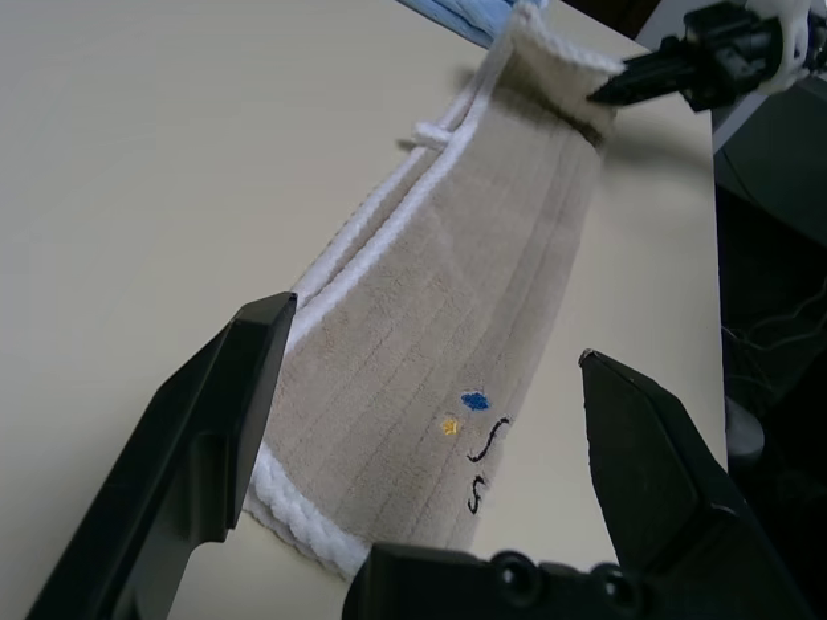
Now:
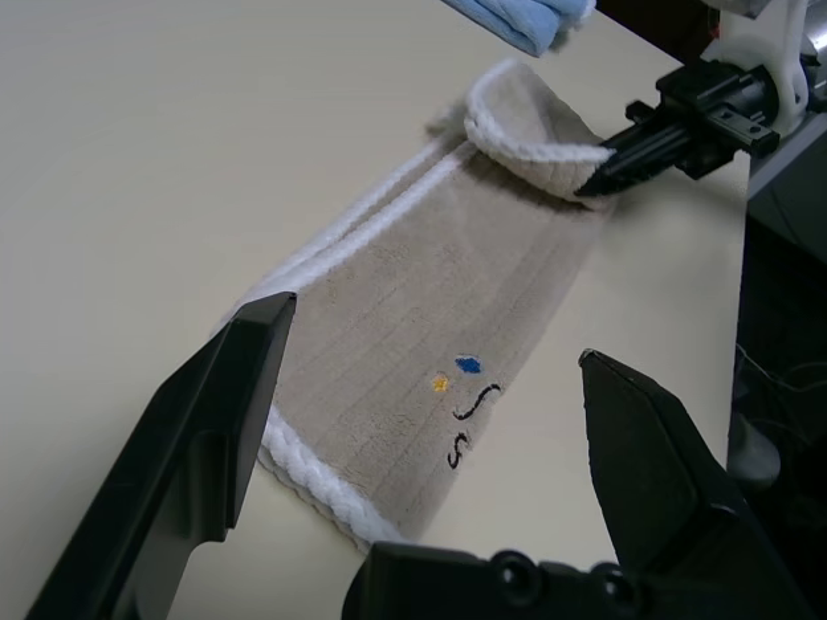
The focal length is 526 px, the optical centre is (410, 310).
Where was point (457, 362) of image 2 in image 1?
[464, 399]
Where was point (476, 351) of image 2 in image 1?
[480, 385]
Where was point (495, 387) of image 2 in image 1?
[504, 421]
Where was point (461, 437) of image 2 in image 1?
[478, 480]
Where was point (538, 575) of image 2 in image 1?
on the gripper
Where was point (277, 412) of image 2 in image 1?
[290, 482]
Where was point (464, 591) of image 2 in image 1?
on the gripper
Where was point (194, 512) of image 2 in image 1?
on the gripper
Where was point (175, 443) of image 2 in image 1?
on the gripper
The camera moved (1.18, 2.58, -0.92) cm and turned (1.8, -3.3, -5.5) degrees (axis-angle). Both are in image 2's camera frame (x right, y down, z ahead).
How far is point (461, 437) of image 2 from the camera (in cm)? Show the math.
In image 1: (478, 480)
Lens distortion: small
Without the rotation = (478, 480) rotated by (-1.8, 3.3, 5.5) degrees = (492, 507)
Disparity in y = 507 − 437 = 70 px
Pixels from centre = 507 − 310 = 197 px
Depth = (focal length × move down − pixels from centre × move ahead) / disparity = (526 × 2.58 − 197 × (-0.92)) / 70 = (1357.08 − (-181.24)) / 70 = 1538.32 / 70 = 22.0 cm
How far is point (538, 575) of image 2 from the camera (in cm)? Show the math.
In image 1: it moves with the camera, so can't triangulate
Estimated depth ≈ 6.0 cm
